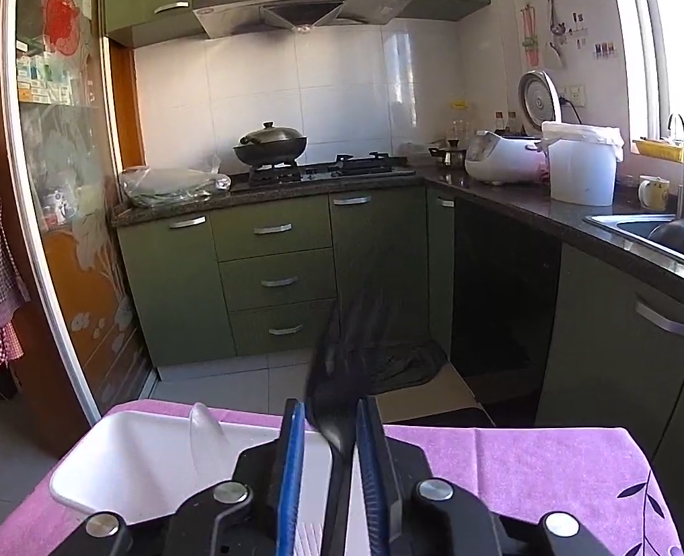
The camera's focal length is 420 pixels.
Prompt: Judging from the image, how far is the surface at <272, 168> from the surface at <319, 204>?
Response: 37.6 centimeters

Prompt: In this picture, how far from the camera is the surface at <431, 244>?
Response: 169.0 centimeters

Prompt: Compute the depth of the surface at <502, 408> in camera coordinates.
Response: 118.1 centimeters

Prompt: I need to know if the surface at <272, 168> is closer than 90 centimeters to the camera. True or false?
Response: False

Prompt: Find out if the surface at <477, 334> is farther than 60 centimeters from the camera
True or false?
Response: True

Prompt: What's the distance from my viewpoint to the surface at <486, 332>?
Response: 126.1 centimeters

